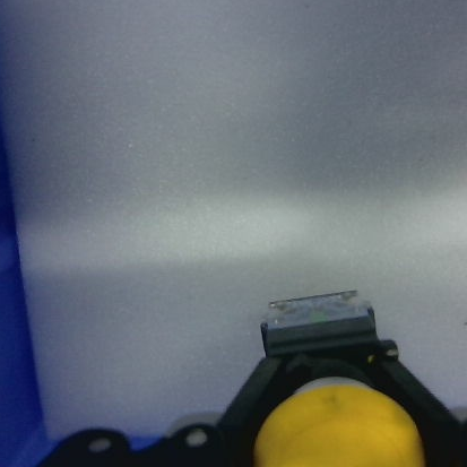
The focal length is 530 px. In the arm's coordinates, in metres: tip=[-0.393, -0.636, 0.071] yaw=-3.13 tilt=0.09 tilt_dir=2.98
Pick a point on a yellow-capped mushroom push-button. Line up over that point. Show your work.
Yellow-capped mushroom push-button: pixel (337, 435)
Going straight down, the gripper lands at: (310, 333)
Error right in the picture: about -0.005 m, ignoring height (the point only appears right of the landing spot because of the viewpoint)
Error up in the picture: about 0.012 m, ignoring height (the point only appears below the landing spot because of the viewpoint)
Picture right, in the arm's axes = (cos(yaw), sin(yaw)) = (cos(-3.13), sin(-3.13)) = (-1.000, -0.012)
Picture up, in the arm's axes = (-sin(yaw), cos(yaw)) = (0.012, -1.000)
Move = error right * picture right + error up * picture up = -0.005 * (-1.000, -0.012) + 0.012 * (0.012, -1.000) = (0.005, -0.012) m
New position = tip + move = (-0.393, -0.636) + (0.005, -0.012) = (-0.388, -0.648) m
Length of the move = sqrt(0.005^2 + (-0.012)^2) = 0.013 m
Lined up before the move (within 0.02 m)? 0.013 < 0.02, so yes
